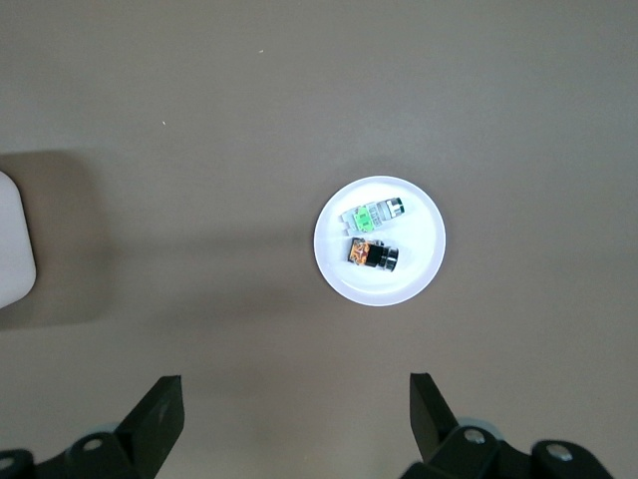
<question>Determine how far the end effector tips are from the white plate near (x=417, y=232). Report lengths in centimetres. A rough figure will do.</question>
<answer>42 cm</answer>
